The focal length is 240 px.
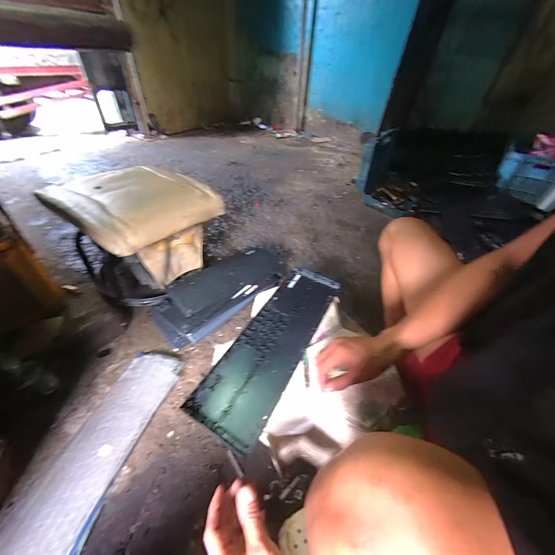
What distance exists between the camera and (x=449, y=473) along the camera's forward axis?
0.542ft

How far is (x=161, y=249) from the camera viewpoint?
2.678 ft

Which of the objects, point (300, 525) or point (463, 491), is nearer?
point (463, 491)

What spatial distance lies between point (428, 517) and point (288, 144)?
2805 mm

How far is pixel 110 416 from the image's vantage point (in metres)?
0.611

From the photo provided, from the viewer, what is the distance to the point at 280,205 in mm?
1584

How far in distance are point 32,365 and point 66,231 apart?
89.0 cm

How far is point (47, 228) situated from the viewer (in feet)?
4.012

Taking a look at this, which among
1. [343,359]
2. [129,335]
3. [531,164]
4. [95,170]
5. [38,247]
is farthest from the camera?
[95,170]

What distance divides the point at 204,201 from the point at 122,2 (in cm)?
217.7

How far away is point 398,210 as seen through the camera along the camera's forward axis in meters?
1.479

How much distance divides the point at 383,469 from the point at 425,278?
1.475 ft

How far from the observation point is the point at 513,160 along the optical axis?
146.7 cm

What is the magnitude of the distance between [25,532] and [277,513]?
0.489 m

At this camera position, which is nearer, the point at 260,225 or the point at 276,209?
the point at 260,225

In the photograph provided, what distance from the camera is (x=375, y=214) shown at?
1.479 m

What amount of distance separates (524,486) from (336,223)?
1.353 meters

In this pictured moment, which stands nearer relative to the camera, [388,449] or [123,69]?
[388,449]

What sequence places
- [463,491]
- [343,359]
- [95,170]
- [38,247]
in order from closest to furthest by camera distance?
[463,491], [343,359], [38,247], [95,170]

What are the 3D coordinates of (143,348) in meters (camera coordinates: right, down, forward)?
(-0.434, 0.232, 0.770)

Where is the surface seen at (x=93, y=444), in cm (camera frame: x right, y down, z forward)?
(-43.8, 39.7, 56.4)

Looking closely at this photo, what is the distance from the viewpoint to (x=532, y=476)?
190mm

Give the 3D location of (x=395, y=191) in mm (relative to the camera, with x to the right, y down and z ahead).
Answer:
(776, -567, 1566)
